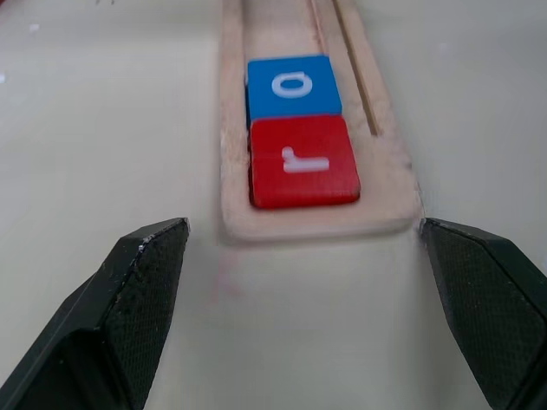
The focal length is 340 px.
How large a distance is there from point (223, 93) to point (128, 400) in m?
0.100

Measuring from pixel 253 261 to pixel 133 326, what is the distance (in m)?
0.041

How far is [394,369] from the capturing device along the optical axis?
88 mm

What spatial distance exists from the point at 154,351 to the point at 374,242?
6.6cm

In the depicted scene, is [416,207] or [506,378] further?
[416,207]

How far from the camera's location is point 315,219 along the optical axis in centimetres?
9.9

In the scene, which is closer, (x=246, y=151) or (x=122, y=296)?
(x=122, y=296)

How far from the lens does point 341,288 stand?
0.098 m

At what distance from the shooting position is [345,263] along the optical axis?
0.100 metres

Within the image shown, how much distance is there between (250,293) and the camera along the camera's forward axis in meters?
0.097

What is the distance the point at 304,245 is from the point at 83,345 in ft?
0.205

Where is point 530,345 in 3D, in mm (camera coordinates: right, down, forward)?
(46, 25, 60)

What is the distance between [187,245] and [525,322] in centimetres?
8.5

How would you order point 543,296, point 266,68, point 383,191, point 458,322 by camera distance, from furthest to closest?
point 266,68, point 383,191, point 458,322, point 543,296

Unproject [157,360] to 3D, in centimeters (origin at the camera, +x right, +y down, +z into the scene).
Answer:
(-2.6, 3.5, 7.5)

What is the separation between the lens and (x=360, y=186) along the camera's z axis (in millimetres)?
100

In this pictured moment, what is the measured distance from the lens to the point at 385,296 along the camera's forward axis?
0.097m

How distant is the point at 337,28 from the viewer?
5.70 inches

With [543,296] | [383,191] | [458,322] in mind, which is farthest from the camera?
[383,191]

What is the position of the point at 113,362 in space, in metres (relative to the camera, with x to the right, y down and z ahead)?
(-0.029, 0.029, 0.061)

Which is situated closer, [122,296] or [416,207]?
[122,296]

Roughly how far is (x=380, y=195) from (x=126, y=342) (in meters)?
0.076

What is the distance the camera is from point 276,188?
0.322 feet
